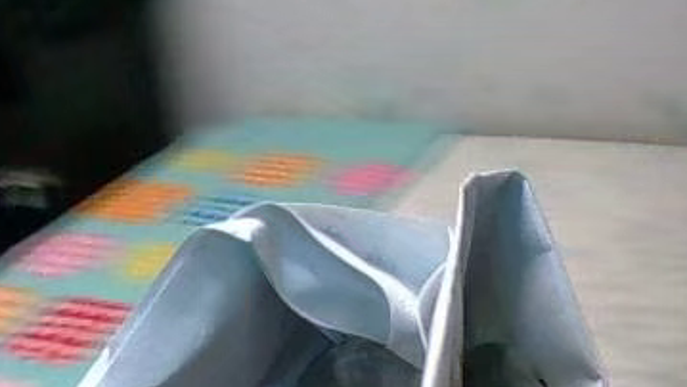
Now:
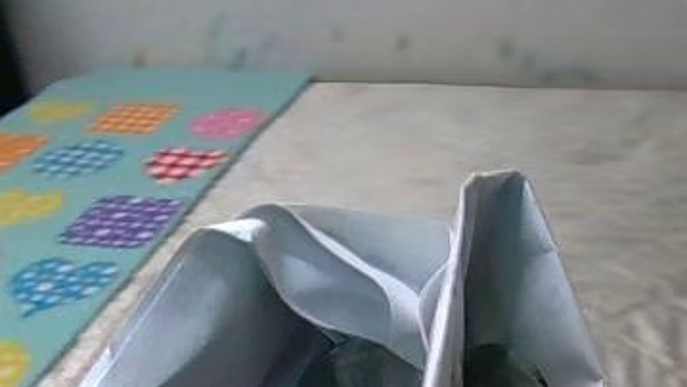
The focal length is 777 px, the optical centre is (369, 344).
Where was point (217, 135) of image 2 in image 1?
[353, 189]
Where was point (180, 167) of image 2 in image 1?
hidden
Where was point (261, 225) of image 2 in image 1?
on the gripper
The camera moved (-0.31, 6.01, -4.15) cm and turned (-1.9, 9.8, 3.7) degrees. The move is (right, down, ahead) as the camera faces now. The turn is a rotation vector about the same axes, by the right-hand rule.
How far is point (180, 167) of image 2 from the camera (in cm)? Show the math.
In image 1: hidden, so can't triangulate
Depth ≈ 115.5 cm
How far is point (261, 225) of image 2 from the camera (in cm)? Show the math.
In image 1: it moves with the camera, so can't triangulate
Depth ≈ 9.7 cm
